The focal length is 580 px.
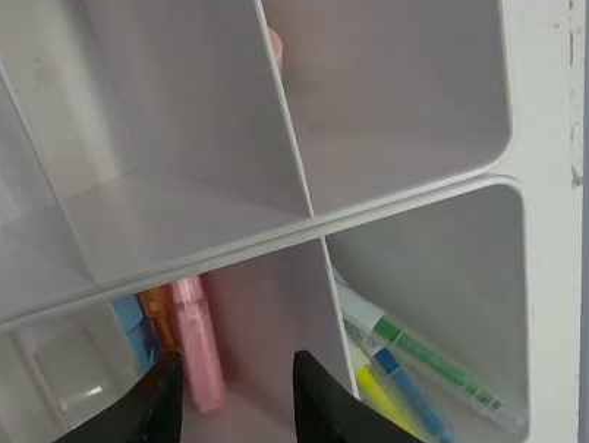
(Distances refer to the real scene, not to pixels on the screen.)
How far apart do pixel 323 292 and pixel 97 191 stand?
10.2 cm

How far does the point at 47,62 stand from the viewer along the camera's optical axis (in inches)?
7.91

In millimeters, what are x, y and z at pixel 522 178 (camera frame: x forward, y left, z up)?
(376, -141, 26)

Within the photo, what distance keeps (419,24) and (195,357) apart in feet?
0.464

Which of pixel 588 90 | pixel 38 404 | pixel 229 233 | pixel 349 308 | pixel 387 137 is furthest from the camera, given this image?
pixel 588 90

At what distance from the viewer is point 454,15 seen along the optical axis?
14.3 centimetres

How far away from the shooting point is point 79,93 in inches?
8.23

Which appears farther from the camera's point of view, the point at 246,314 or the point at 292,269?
the point at 246,314

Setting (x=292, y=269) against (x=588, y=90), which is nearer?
(x=292, y=269)

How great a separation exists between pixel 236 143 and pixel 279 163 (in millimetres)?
17

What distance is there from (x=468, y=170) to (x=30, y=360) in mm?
171

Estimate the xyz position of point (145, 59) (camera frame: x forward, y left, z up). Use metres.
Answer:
(0.175, 0.045, 0.048)

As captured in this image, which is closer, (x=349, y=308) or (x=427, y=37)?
(x=427, y=37)

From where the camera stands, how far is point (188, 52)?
0.498 feet

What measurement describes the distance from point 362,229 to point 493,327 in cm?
5.2

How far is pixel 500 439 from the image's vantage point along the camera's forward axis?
0.182 metres

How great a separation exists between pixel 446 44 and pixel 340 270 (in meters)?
0.092

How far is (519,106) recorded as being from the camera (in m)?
0.360

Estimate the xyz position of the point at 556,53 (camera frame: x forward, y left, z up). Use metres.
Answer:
(0.371, -0.156, 0.100)

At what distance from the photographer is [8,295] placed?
13.8 centimetres

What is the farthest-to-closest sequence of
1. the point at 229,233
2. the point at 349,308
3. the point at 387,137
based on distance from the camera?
the point at 349,308, the point at 387,137, the point at 229,233

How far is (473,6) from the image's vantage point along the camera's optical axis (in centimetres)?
13.8

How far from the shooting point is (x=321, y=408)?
9.8 centimetres
